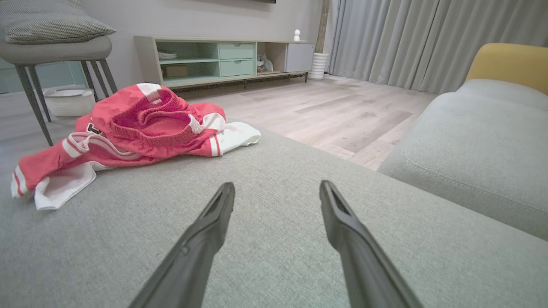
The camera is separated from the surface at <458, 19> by 2.4m.
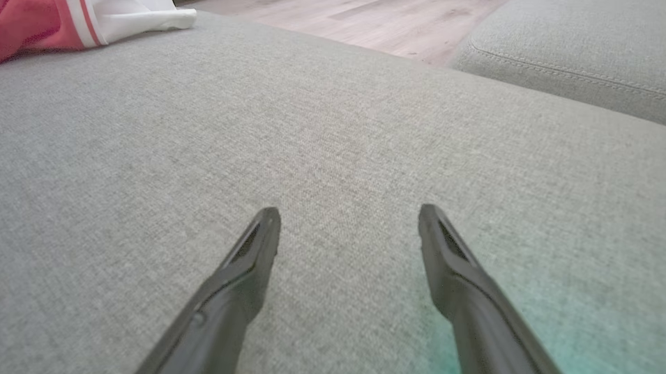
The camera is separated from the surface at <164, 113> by 0.2m.
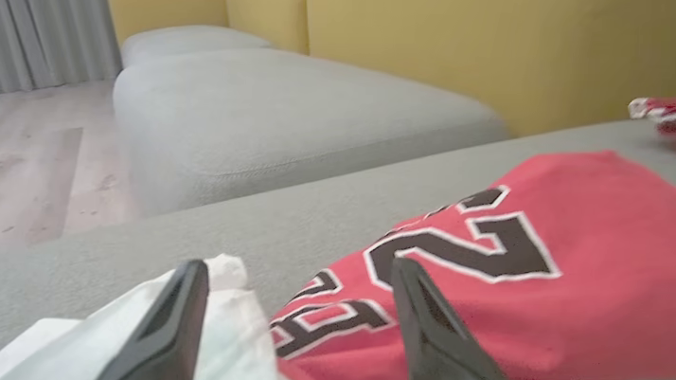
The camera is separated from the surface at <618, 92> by 0.8m.
